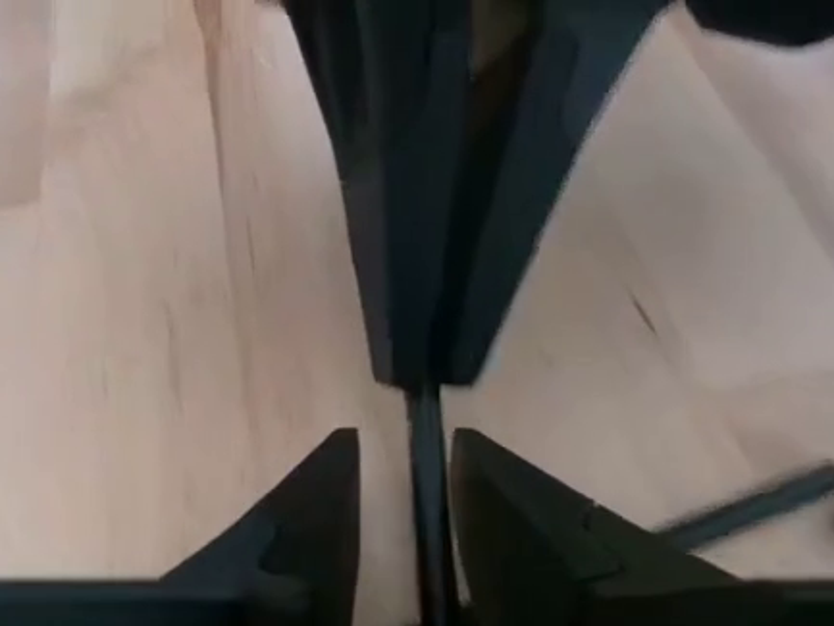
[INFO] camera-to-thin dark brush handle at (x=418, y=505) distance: 11.2 cm
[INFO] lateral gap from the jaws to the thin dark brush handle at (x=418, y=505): right: 0.2 cm
